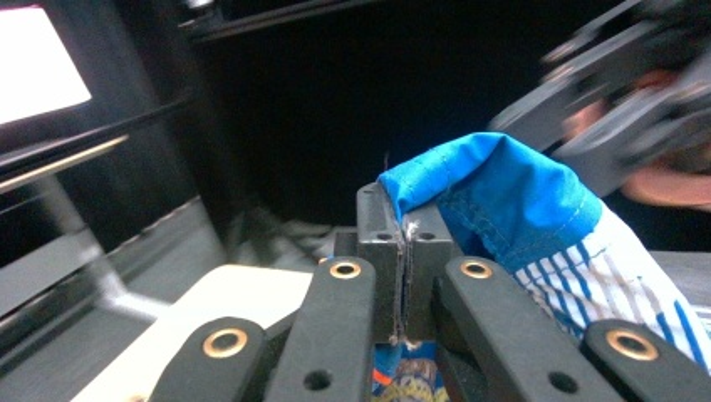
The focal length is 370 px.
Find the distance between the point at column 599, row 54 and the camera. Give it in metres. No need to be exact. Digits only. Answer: 0.16
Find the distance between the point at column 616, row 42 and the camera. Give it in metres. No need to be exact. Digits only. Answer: 0.16
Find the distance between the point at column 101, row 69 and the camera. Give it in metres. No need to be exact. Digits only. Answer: 1.94
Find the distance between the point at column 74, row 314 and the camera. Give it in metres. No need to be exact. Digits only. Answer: 1.63
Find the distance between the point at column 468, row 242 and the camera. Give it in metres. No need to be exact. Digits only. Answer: 0.12
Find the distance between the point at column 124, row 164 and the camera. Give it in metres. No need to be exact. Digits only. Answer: 2.04
